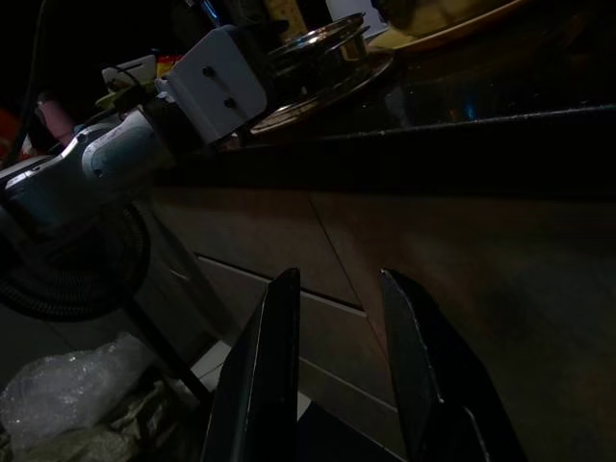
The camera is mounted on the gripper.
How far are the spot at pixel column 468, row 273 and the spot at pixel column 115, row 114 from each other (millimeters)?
295
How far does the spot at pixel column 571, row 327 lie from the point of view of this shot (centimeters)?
27.1
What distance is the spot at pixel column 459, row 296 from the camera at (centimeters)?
33.3
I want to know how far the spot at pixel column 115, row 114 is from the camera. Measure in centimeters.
28.3
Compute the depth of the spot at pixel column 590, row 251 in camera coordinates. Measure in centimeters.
22.7
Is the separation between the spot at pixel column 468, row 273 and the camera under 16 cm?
No.
